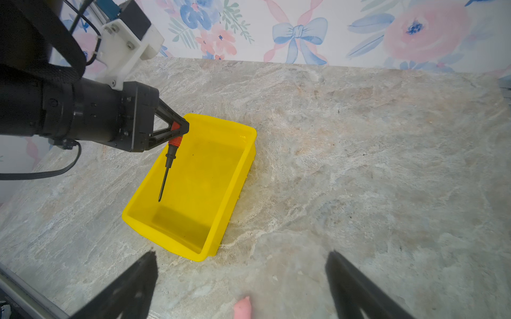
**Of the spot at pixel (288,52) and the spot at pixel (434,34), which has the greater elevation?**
the spot at pixel (434,34)

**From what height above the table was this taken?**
about 0.358 metres

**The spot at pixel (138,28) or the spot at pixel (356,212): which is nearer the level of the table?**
the spot at pixel (356,212)

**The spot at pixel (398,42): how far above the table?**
about 0.054 metres

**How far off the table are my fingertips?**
about 0.253 metres

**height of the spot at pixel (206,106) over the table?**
about 0.000 metres

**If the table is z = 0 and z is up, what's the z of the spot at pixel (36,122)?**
about 0.280 metres

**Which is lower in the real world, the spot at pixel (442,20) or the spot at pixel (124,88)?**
the spot at pixel (442,20)

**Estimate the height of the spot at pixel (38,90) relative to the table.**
about 0.293 metres

